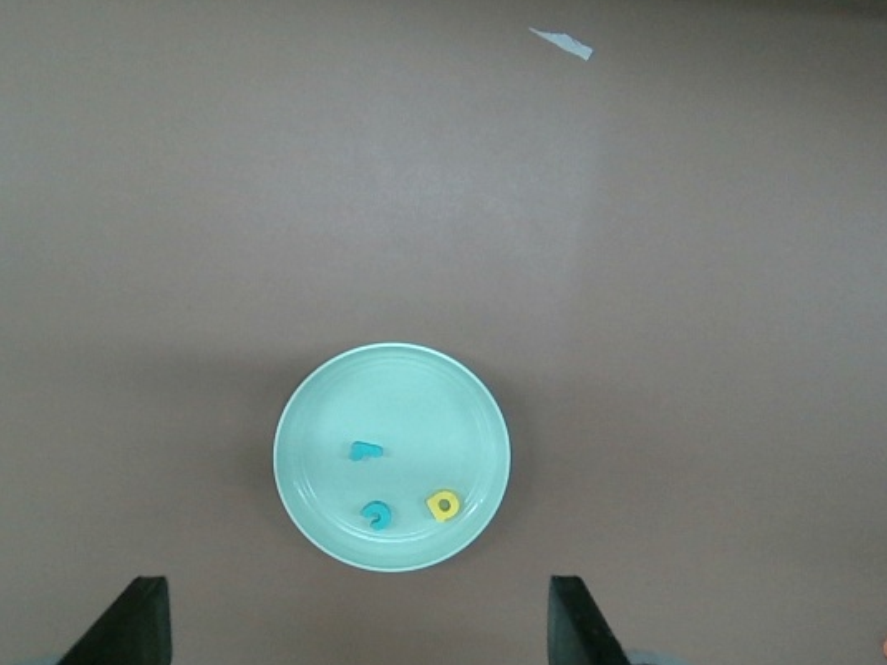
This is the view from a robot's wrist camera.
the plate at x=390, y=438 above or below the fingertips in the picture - above
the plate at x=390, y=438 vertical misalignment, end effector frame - down by 52 millimetres
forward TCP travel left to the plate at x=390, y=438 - 392 millimetres
